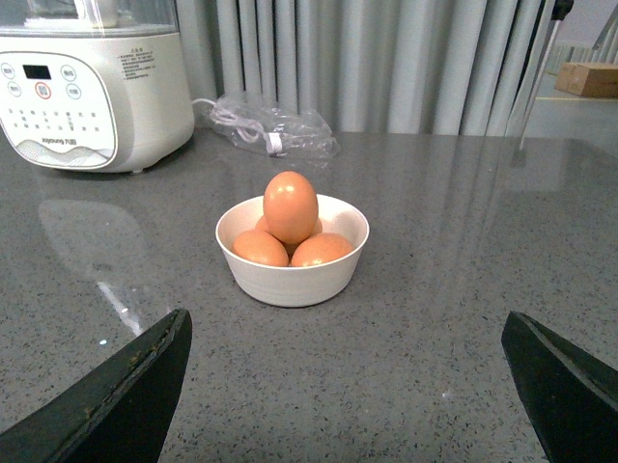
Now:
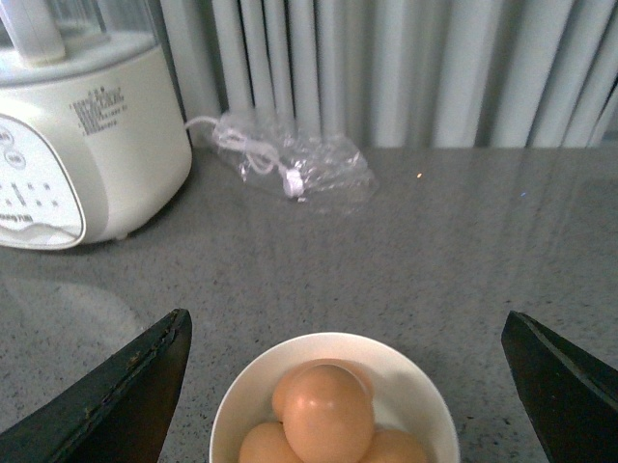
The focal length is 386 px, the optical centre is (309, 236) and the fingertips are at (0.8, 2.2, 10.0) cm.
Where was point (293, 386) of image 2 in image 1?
[268, 187]
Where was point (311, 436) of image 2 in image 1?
[279, 208]
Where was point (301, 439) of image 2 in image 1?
[273, 213]
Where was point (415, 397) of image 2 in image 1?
[348, 221]
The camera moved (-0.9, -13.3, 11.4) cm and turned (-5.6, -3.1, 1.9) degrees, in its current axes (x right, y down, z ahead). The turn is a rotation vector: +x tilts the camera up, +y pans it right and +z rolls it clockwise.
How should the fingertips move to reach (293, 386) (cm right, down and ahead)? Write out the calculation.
In image 1: (268, 187)
Lens distortion: small
With the camera's turn undone = (268, 187) rotated by (5.6, 3.1, -1.9) degrees = (286, 149)
Shift in y = 149 − 386 = -237 px
Pixels from centre = 149 − 236 = -87 px
Depth = (focal length × move down − pixels from centre × move ahead) / shift = (386 × (-13.3) − (-87) × 11.4) / (-237) = (-5133.8 − (-991.8)) / (-237) = -4142 / (-237) = 17.5 cm
Right of the camera = (x − centre x) × depth / focal length = (293 − 309) × 17.5 / 386 = -0.7 cm
Down from the camera = (y − centre y) × depth / focal length = (386 − 236) × 17.5 / 386 = 6.8 cm
Offset = (right, down, depth) − fingertips = (-0.7, 6.8, 17.5) − (0.8, 2.2, 10.0) = (-1.5, 4.6, 7.5) cm
Is that point where the fingertips would close? no
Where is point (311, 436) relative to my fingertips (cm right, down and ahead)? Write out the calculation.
In image 1: (279, 208)
Lens distortion: small
With the camera's turn undone = (279, 208) rotated by (5.6, 3.1, -1.9) degrees = (298, 170)
Shift in y = 170 − 436 = -266 px
Pixels from centre = 170 − 236 = -66 px
Depth = (focal length × move down − pixels from centre × move ahead) / shift = (386 × (-13.3) − (-66) × 11.4) / (-266) = (-5133.8 − (-752.4)) / (-266) = -4381.4 / (-266) = 16.5 cm
Right of the camera = (x − centre x) × depth / focal length = (311 − 309) × 16.5 / 386 = 0.1 cm
Down from the camera = (y − centre y) × depth / focal length = (436 − 236) × 16.5 / 386 = 8.5 cm
Offset = (right, down, depth) − fingertips = (0.1, 8.5, 16.5) − (0.8, 2.2, 10.0) = (-0.7, 6.3, 6.5) cm
Is that point where the fingertips would close? no
